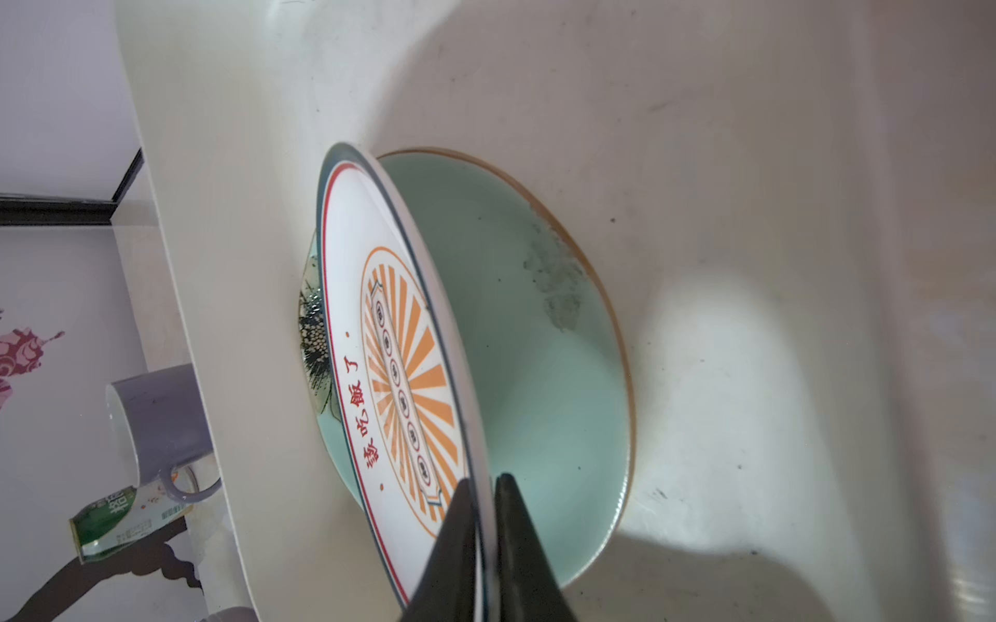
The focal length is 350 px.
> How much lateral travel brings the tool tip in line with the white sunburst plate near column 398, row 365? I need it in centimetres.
left 3.8 cm
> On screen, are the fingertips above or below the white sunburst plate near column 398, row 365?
below
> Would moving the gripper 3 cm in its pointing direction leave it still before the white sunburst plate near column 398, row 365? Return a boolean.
true
